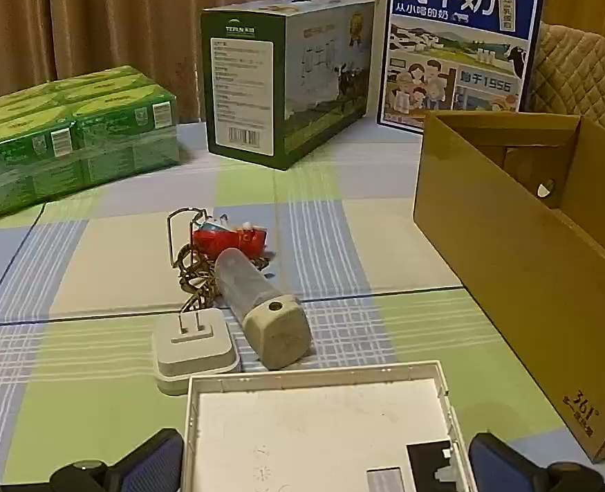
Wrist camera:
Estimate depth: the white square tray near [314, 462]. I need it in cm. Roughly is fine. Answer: 14
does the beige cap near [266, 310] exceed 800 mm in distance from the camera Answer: no
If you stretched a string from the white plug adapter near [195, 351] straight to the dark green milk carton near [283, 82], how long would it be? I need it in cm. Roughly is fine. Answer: 37
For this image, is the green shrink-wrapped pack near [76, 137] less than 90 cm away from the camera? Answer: yes
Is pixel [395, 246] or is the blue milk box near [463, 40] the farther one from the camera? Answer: blue milk box near [463, 40]
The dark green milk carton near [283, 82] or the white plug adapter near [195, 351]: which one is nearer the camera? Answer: white plug adapter
